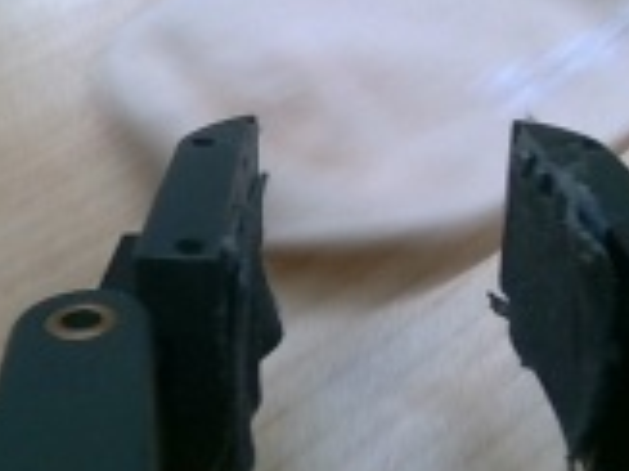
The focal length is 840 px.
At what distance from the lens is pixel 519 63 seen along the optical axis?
6.31 inches

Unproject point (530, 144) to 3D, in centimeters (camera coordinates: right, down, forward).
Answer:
(2.5, -1.1, 9.9)

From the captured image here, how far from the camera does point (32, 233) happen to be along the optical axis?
14.6 cm

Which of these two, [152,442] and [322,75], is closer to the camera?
[152,442]

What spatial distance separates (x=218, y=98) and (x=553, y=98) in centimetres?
6.2

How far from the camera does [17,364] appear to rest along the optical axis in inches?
2.66

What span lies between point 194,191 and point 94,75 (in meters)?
0.090

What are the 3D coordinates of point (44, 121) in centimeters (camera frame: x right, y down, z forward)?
(-5.2, -2.2, 15.9)

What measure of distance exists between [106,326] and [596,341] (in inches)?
1.77

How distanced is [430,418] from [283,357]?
0.024 metres

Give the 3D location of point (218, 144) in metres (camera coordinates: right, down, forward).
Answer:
(-0.011, -0.011, 0.096)

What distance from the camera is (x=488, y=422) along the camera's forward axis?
12.5 cm

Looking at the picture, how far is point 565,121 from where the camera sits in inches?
5.92

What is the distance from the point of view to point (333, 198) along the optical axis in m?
0.144

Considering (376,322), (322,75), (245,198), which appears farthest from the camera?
(322,75)

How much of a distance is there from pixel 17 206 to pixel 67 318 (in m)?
0.082

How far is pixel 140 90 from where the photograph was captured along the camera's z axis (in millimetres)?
158

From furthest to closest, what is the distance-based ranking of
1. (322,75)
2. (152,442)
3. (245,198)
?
(322,75)
(245,198)
(152,442)

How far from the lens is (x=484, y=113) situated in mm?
152

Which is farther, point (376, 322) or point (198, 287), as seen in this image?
point (376, 322)

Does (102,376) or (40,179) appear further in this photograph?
(40,179)

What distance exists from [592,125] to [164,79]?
0.262 ft

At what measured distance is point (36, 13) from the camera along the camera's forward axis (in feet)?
0.576
